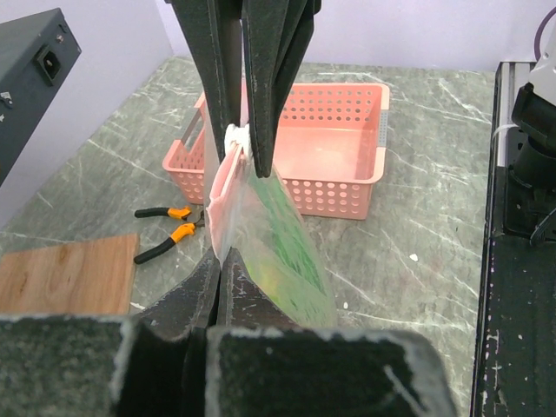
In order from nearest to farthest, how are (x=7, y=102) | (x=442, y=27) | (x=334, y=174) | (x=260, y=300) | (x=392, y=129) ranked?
(x=260, y=300) → (x=7, y=102) → (x=334, y=174) → (x=392, y=129) → (x=442, y=27)

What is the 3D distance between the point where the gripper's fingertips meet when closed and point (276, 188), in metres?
0.05

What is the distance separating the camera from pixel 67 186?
643 millimetres

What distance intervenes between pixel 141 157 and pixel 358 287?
44.6cm

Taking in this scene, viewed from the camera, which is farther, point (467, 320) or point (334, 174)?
point (334, 174)

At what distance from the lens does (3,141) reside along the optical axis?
0.24m

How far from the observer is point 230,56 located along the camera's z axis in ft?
0.47

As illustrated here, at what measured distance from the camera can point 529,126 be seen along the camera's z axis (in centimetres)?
44.8

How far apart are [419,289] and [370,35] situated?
0.52m

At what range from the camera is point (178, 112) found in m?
0.75

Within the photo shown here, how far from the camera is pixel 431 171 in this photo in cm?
56.3

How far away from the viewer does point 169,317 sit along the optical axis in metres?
0.08

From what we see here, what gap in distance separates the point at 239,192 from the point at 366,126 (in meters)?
0.52

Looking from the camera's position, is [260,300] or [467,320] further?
[467,320]

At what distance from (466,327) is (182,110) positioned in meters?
0.61

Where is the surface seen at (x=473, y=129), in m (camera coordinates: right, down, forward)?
(0.302, -0.123, 0.612)

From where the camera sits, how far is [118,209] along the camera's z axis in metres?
0.59

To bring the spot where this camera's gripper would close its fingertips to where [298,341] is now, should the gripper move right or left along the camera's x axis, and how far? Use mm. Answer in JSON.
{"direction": "right", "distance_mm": 23}

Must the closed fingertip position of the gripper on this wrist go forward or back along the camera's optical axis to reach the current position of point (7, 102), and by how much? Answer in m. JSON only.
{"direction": "forward", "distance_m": 0.096}

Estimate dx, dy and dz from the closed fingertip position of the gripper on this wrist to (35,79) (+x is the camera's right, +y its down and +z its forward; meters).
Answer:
(-0.173, -0.122, 0.133)

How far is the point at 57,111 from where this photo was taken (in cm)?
65.6

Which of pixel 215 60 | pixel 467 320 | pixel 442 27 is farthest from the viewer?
pixel 442 27

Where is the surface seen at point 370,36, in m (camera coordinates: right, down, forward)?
(0.177, -0.332, 0.745)

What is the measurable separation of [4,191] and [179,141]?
324 mm

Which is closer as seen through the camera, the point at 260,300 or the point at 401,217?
the point at 260,300

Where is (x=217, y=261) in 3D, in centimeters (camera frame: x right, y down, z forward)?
(-2.0, 1.7, 12.0)
